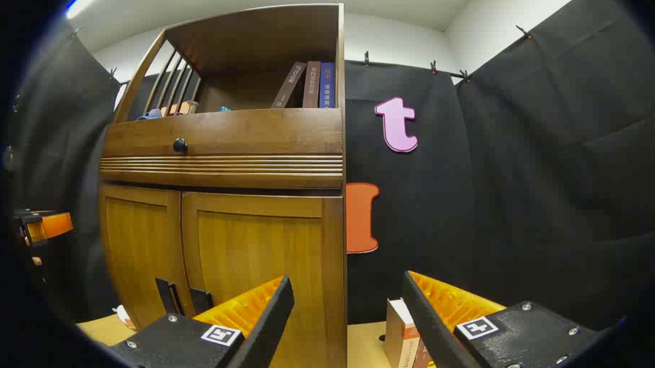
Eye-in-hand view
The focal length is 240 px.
- Does the spot at pixel column 197, row 187 lie farther from the camera than the spot at pixel column 205, row 52? Return a boolean.
= False
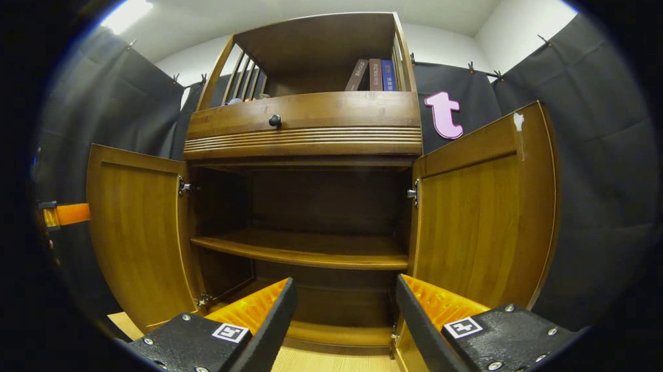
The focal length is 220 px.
- Does the spot at pixel column 208, row 289 lie farther from the camera than the spot at pixel column 492, row 303? Return a boolean.
= True
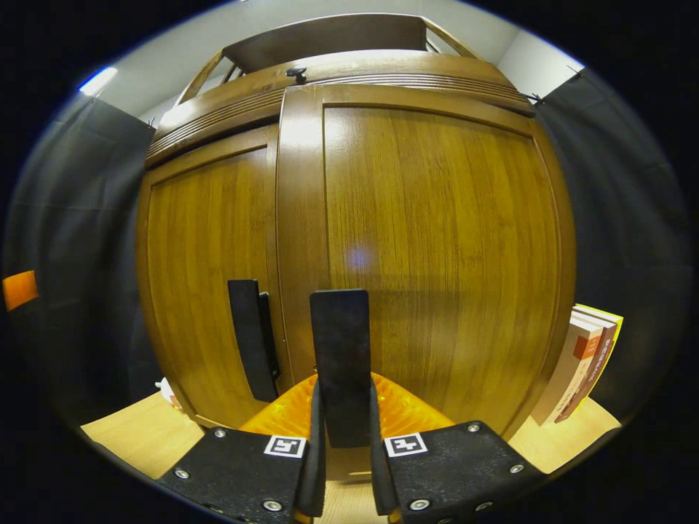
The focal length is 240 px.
- Does the spot at pixel column 403, row 404 lie farther from the camera than the spot at pixel column 253, row 316? Return a boolean.
= False
